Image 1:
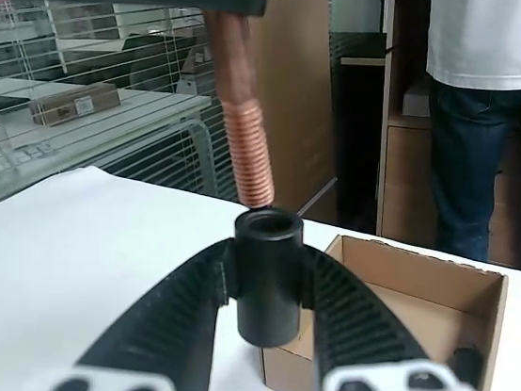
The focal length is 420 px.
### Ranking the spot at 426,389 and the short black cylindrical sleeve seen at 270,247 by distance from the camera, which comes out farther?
The farther one is the short black cylindrical sleeve seen at 270,247.

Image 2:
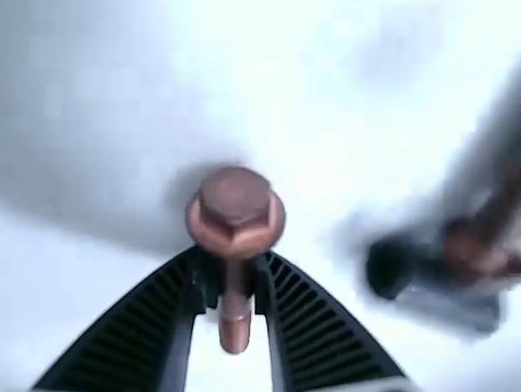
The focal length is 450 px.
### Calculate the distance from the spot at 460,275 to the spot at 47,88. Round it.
12 centimetres

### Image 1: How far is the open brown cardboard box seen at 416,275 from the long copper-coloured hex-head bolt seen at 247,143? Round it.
About 34 centimetres apart.

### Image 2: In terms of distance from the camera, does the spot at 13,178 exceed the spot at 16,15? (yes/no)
Yes

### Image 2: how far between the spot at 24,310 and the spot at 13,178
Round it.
It's about 6 centimetres.

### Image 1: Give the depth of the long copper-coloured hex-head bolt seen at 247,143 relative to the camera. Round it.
Around 12 centimetres.

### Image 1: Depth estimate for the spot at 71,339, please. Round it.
Estimated at 41 centimetres.

